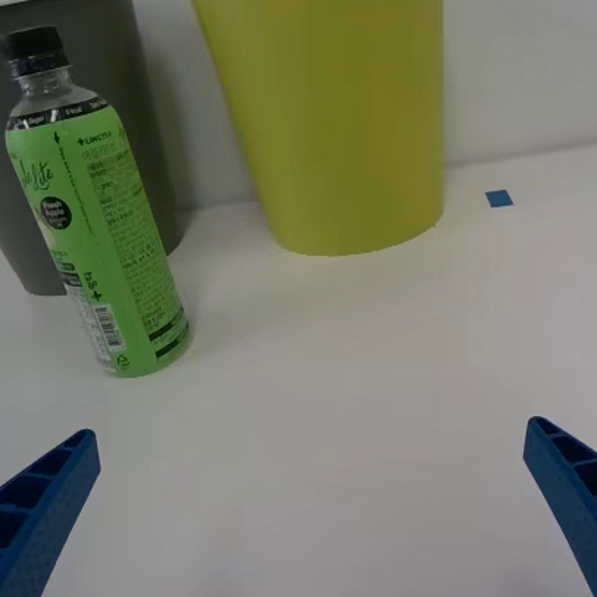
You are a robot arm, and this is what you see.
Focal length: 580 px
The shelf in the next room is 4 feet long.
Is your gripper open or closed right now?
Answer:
Your gripper is open, with its two blue fingers spread wide apart.
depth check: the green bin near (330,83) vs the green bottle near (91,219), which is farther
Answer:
the green bin
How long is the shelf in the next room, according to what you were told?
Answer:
4 feet
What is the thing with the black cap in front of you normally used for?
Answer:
It is normally used for holding a drink.
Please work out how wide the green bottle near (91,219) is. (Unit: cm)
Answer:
Best guess: 6.2 centimetres.
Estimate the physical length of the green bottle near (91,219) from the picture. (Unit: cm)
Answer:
Somewhere around 20.5 centimetres.
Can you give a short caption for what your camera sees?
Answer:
Green-labelled bottle beside two containers
